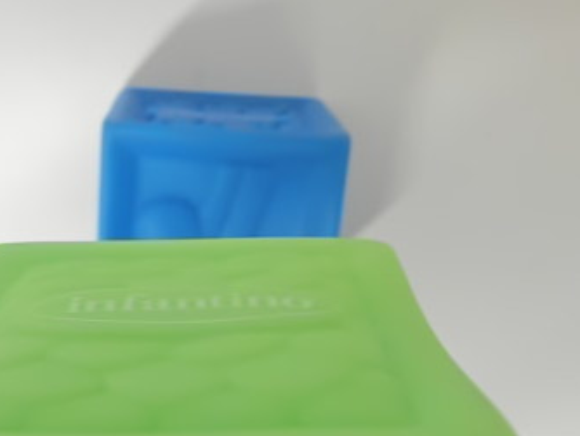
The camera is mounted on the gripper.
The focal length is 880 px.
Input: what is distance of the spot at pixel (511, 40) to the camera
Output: about 0.241 m
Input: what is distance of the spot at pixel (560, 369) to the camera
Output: about 0.268 m
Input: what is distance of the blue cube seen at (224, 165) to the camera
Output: about 0.192 m
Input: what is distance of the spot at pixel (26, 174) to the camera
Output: about 0.237 m
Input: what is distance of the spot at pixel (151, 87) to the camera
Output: about 0.234 m
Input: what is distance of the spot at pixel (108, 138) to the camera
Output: about 0.186 m
